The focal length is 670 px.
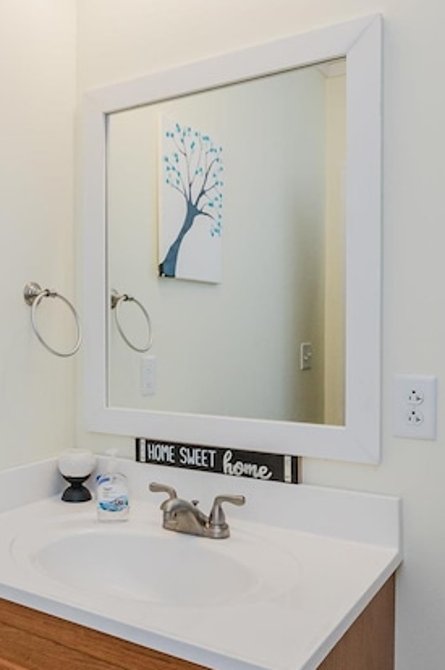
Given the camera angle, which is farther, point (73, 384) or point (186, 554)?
point (73, 384)

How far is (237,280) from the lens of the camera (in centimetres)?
157

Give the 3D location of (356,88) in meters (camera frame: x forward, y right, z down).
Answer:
(1.39, 0.25, -0.47)

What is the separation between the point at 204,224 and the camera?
5.29 feet

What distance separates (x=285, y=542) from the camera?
4.44ft

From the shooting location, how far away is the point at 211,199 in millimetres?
1604

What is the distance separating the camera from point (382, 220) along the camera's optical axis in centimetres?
138

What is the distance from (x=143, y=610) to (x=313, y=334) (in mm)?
693

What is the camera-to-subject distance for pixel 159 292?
5.47ft

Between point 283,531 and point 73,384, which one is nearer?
point 283,531

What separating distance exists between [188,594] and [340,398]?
0.50m

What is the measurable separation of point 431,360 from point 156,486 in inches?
24.0

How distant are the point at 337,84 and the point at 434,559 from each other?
0.94 metres

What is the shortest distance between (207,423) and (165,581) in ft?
1.22

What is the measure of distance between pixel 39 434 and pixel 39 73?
35.2 inches

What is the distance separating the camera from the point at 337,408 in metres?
1.40

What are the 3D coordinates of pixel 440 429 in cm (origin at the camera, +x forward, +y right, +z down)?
(131, 39, 18)

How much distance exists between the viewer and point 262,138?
4.99 ft

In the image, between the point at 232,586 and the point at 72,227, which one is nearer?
the point at 232,586

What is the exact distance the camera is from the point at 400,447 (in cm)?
134

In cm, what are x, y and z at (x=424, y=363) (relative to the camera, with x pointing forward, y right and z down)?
(133, 37, 6)
